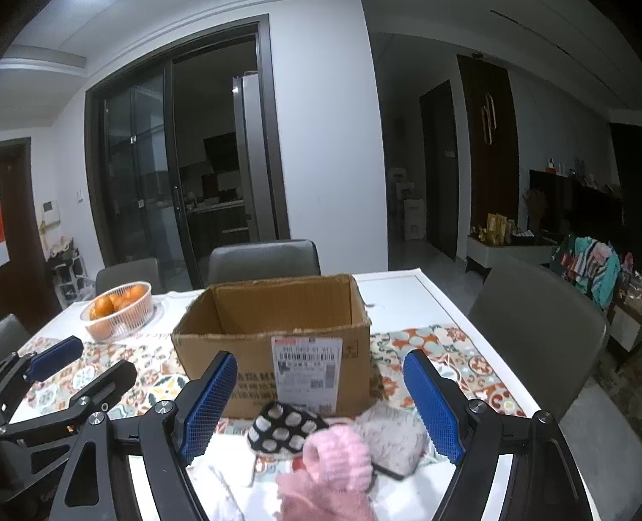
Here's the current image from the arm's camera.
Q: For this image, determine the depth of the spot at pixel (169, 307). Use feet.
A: 2.2
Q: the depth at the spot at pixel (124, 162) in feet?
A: 4.7
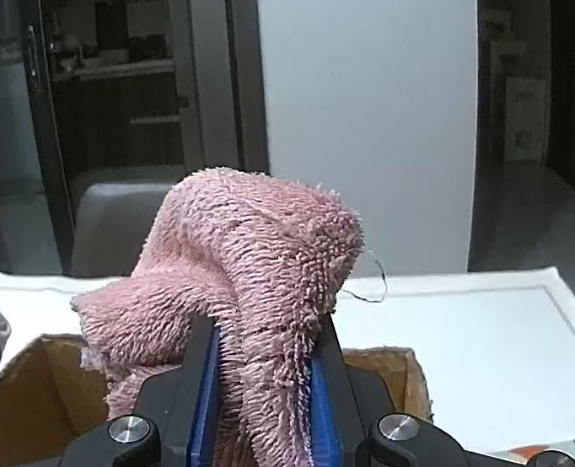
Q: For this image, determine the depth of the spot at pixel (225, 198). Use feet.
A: 0.4
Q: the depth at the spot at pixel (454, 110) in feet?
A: 4.4
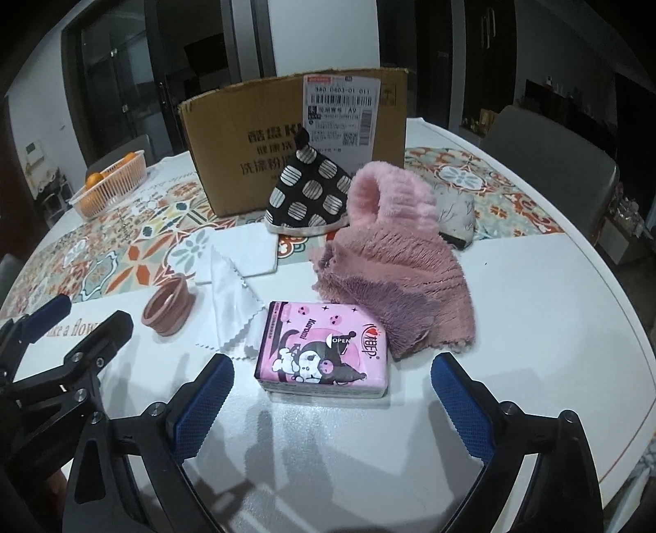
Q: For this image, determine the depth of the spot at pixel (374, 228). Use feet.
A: 0.6
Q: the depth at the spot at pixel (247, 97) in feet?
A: 0.6
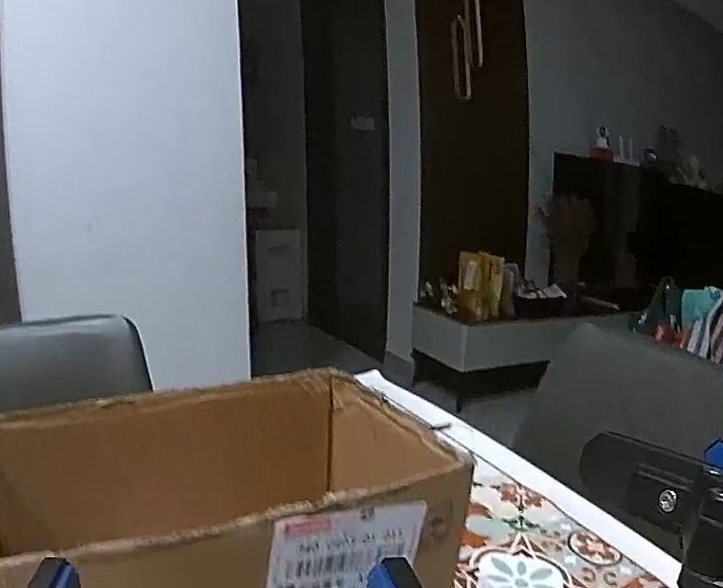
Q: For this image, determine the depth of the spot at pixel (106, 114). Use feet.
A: 4.3
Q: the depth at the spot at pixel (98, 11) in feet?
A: 4.1
